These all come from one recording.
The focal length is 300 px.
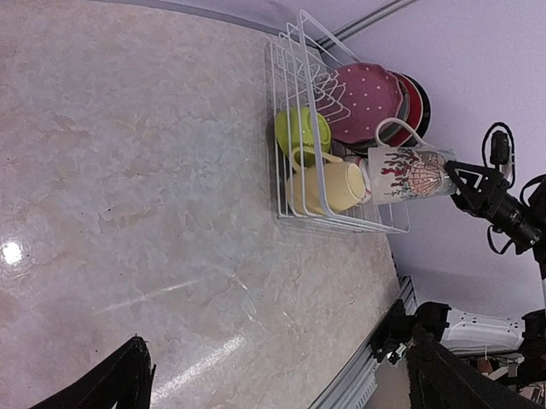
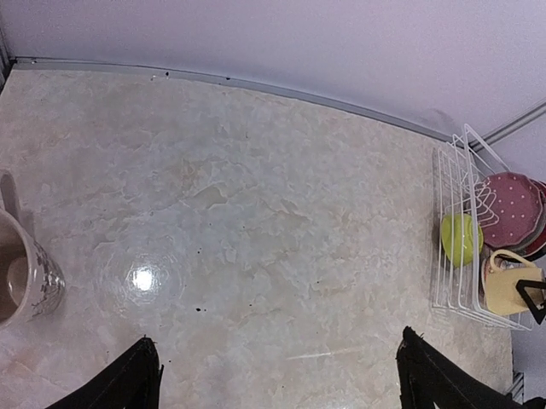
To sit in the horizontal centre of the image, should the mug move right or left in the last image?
right

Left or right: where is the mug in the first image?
right

